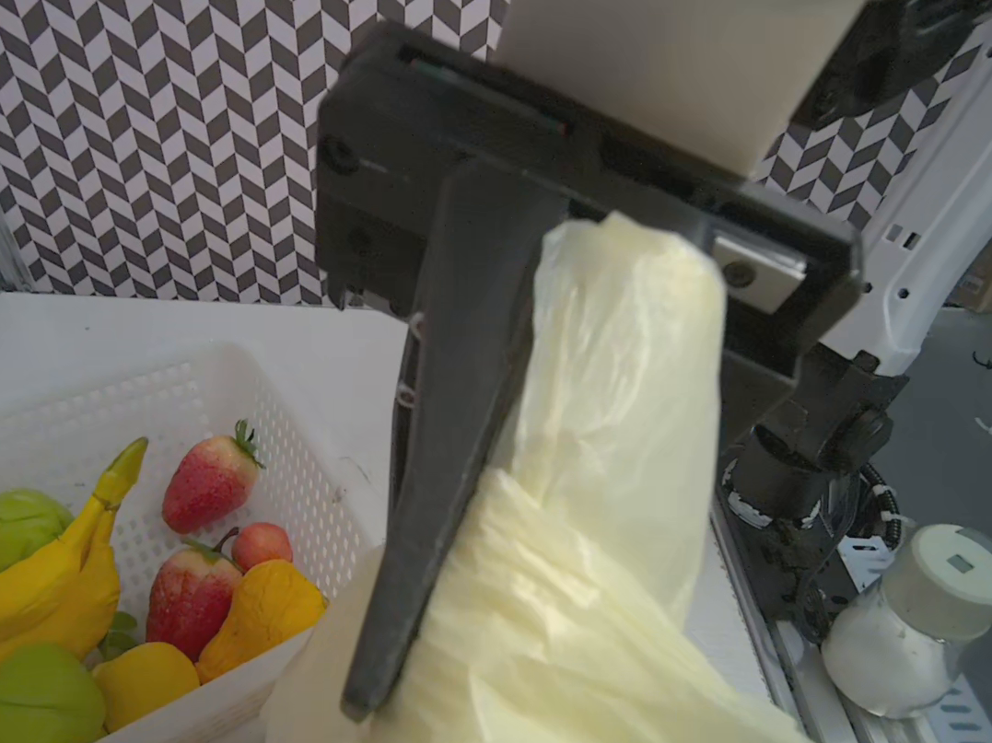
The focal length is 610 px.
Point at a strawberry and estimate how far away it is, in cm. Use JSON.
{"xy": [220, 469], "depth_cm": 43.3}
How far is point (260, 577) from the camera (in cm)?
35.8
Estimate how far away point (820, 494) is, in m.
0.447
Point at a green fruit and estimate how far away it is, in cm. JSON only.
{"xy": [30, 714], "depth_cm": 28.0}
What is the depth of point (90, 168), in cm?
63.7
